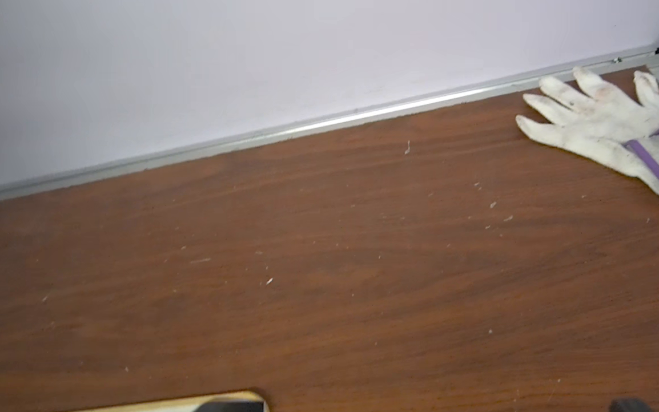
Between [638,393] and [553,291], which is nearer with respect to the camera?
[638,393]

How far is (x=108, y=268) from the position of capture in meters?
0.499

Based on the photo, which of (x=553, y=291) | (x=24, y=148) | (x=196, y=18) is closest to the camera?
(x=553, y=291)

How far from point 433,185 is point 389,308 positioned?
0.142 metres

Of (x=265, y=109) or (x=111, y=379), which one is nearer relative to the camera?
(x=111, y=379)

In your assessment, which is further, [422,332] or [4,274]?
[4,274]

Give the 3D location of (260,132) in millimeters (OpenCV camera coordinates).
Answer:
(-85, -92, 533)

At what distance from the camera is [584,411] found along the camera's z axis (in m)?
0.242

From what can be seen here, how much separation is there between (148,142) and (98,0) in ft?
0.546

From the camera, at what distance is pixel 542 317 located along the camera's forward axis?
0.942 ft

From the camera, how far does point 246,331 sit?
378mm

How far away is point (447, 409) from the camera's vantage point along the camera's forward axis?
0.902ft

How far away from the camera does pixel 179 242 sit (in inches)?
19.28

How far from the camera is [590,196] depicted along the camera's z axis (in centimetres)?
33.5

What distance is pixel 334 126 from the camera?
524mm

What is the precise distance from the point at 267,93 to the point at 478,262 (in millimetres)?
317

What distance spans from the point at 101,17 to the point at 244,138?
0.184 m

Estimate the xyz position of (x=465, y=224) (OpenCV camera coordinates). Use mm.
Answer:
(137, 17, 365)

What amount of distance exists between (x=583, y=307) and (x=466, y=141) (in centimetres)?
22.1

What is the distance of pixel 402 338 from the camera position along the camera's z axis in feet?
1.046

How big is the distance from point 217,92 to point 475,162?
0.319 metres

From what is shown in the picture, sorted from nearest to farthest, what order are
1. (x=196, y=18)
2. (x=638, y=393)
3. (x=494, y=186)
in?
(x=638, y=393) < (x=494, y=186) < (x=196, y=18)

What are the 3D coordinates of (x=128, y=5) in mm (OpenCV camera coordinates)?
(-197, -190, 428)
